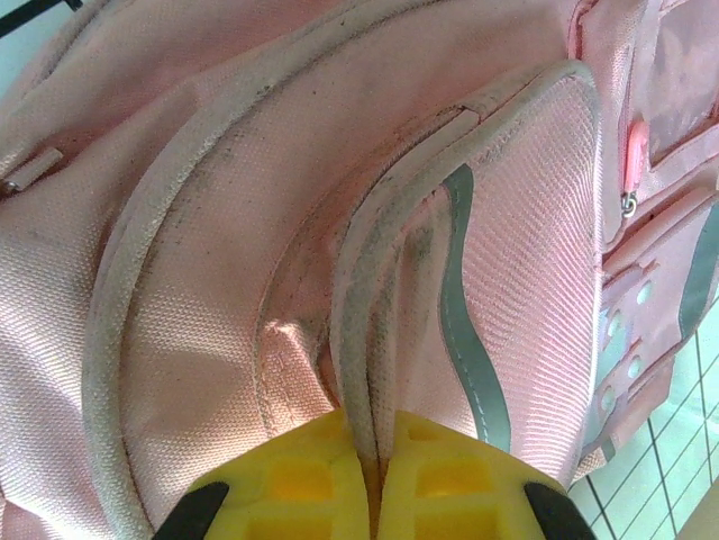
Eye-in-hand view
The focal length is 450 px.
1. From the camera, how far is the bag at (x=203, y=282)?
10.4 centimetres.
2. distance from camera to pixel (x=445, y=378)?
13.4 centimetres.
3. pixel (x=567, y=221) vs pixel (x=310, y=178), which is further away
Pixel (x=567, y=221).
